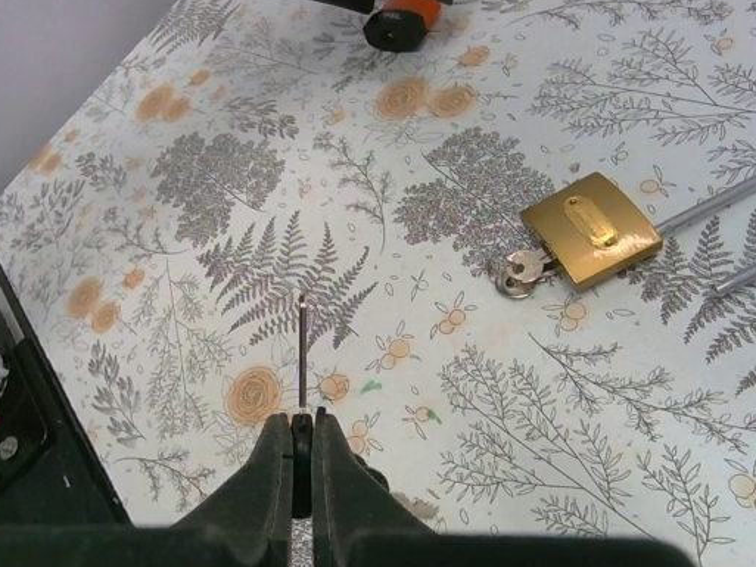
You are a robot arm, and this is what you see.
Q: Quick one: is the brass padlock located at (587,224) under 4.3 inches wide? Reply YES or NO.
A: YES
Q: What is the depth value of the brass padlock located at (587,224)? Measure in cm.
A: approximately 29.0 centimeters
